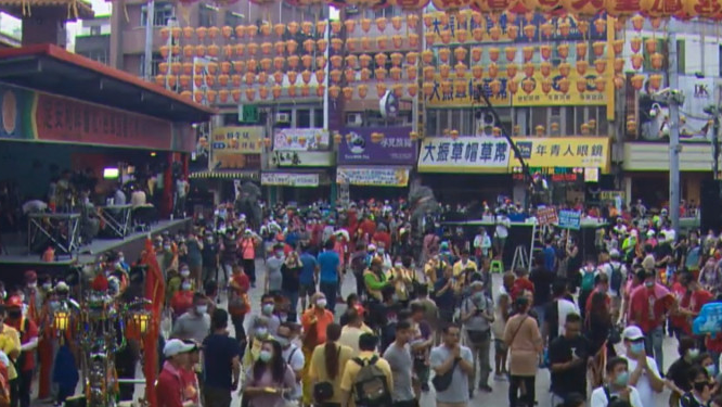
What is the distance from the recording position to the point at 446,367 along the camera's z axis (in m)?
8.36

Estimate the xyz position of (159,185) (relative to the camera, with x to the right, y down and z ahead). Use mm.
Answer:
(-6606, -620, 29691)

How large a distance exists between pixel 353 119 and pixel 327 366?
3507cm

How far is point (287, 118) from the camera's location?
44846 millimetres

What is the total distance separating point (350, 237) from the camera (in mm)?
24035

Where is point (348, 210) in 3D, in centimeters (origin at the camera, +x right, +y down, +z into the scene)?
(-39, 20, 2865)

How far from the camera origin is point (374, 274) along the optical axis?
1335 centimetres

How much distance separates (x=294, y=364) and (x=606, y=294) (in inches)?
166

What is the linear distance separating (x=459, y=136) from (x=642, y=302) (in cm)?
3015

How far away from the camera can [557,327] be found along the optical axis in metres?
11.4

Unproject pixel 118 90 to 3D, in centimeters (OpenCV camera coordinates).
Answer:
(-490, -229, 1821)

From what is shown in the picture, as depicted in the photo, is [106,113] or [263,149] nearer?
[106,113]

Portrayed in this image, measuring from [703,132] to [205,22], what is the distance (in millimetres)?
23767

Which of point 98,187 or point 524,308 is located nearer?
point 524,308

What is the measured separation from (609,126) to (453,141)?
22.9 ft

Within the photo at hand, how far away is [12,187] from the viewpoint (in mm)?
19153

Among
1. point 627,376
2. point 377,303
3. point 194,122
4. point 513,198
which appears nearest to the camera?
point 627,376

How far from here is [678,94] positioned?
24011 millimetres

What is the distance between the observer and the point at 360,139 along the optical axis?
136ft

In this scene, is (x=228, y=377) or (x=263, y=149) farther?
(x=263, y=149)

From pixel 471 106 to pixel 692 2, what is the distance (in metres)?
24.6

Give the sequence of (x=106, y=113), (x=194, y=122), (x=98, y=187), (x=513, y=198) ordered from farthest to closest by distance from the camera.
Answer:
(x=513, y=198), (x=194, y=122), (x=98, y=187), (x=106, y=113)

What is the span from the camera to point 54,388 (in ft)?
34.9
